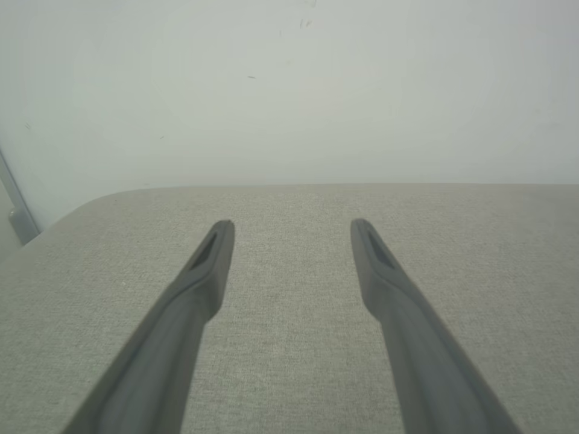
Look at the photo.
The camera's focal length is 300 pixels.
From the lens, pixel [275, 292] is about 28 centimeters away.
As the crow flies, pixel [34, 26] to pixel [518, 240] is 90 centimeters.
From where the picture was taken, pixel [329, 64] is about 56 centimeters away.
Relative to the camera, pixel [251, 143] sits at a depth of 65 centimeters.
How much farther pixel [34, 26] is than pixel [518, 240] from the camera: 23 centimeters.
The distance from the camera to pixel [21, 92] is 62 centimeters.
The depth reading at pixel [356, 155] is 65 centimeters.
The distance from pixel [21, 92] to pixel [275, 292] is 74 centimeters.
